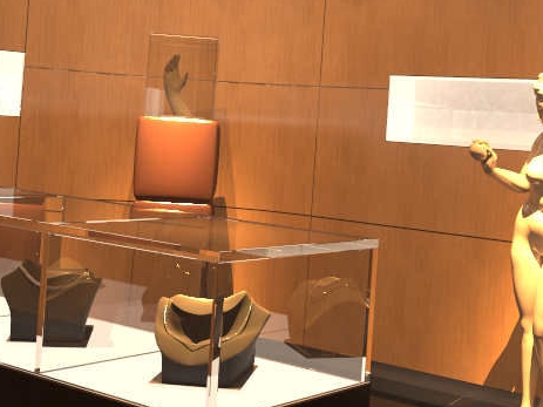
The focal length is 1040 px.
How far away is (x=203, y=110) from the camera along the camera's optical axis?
6213mm

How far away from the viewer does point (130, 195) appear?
704 centimetres

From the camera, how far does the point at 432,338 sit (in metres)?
6.14

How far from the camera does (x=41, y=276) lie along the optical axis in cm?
265

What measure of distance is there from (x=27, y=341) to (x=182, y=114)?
3.63m

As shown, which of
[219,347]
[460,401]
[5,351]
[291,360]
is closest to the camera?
[219,347]

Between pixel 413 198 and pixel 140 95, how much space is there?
201cm

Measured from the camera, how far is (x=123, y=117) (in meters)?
6.98

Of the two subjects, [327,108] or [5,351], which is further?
[327,108]

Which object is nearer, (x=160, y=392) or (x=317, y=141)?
(x=160, y=392)

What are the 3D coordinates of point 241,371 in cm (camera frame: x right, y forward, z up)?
(-6, 236, -37)

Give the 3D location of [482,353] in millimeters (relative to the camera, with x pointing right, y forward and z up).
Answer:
(1201, 5917, -854)

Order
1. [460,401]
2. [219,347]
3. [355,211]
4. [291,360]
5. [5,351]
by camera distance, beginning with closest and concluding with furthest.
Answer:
1. [219,347]
2. [291,360]
3. [5,351]
4. [460,401]
5. [355,211]

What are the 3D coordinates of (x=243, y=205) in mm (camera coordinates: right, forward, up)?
(-183, 6967, -13)

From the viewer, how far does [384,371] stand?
21.1ft

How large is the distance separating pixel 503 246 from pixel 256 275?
3.70 meters

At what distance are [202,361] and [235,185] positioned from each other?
185 inches

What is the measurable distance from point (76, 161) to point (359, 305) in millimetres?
4522

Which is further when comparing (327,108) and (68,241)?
(327,108)

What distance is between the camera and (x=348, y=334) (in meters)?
2.66

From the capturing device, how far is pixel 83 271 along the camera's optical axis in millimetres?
2551

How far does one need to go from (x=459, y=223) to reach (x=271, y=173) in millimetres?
1435

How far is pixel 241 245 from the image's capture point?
7.87ft
